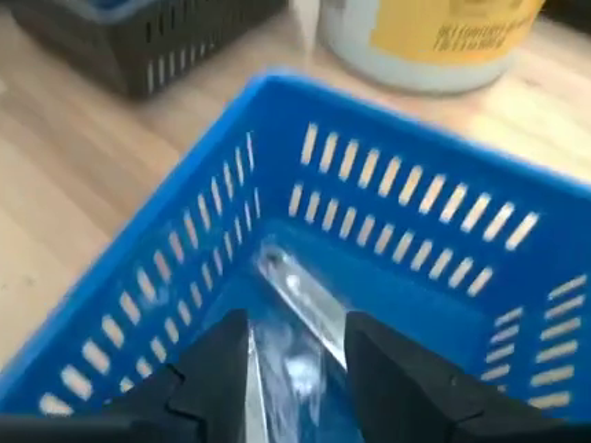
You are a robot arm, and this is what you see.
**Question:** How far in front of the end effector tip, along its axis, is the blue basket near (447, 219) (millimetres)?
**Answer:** 42 millimetres ahead.

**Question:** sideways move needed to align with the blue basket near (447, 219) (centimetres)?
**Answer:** Best guess: 4.9 centimetres right.

